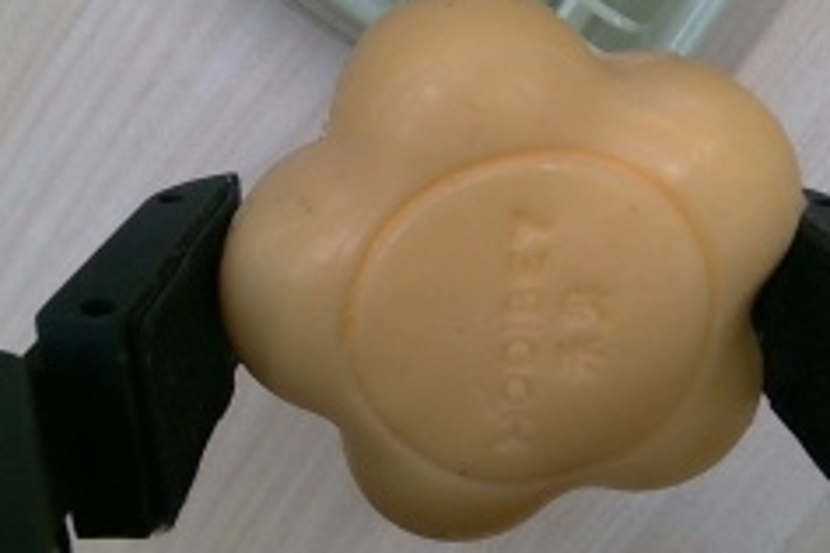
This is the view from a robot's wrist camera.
The orange flower-shaped soap is approximately 63 mm in width.
Looking through the camera, the orange flower-shaped soap is about 76 mm away.
